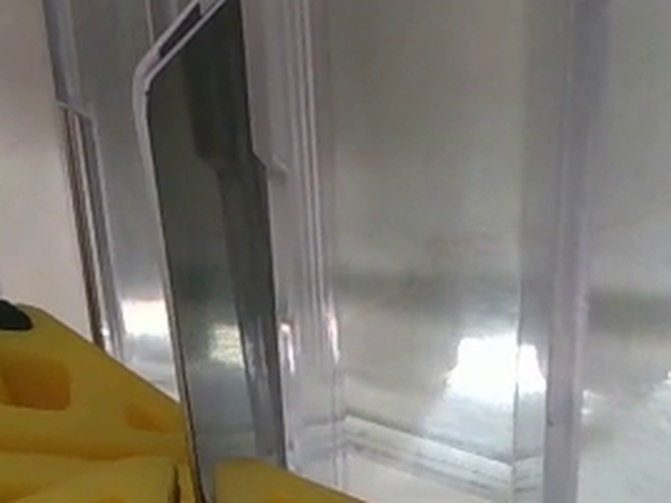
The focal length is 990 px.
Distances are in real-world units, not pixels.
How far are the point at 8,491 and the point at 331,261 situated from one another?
0.080 m

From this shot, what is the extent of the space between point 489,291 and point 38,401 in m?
0.073

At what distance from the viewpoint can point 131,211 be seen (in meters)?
0.183

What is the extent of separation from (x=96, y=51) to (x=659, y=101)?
0.095 metres

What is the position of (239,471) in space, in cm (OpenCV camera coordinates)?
(-0.9, 1.9, 8.8)

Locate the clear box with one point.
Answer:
(436,176)

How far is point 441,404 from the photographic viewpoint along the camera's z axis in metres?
0.177

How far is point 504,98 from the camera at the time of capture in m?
0.147

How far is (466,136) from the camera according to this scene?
0.499ft

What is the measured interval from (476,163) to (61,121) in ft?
0.277

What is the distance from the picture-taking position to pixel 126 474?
0.280 feet

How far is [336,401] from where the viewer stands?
0.610 feet

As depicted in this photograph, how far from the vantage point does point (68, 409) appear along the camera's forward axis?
117 mm

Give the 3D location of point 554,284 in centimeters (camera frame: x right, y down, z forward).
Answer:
(3.2, 0.4, 15.6)

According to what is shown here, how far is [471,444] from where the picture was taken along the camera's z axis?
17.8 cm
